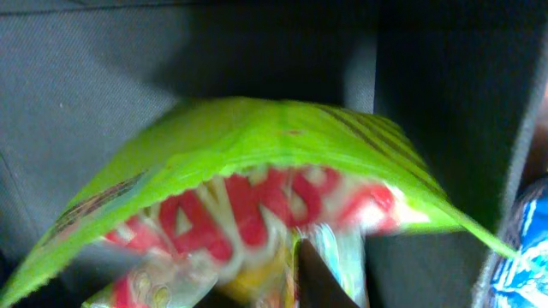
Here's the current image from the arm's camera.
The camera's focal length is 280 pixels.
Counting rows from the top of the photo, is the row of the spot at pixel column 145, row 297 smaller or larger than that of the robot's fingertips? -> The row number is larger for the spot at pixel column 145, row 297.
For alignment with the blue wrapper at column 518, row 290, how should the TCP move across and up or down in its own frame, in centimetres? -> Move the gripper 14.0 cm right and 6.8 cm down.
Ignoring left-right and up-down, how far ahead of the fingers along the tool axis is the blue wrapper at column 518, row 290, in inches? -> The blue wrapper at column 518, row 290 is 1.5 in ahead.
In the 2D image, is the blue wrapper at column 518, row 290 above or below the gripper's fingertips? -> In the 2D image, the blue wrapper at column 518, row 290 is below the gripper's fingertips.
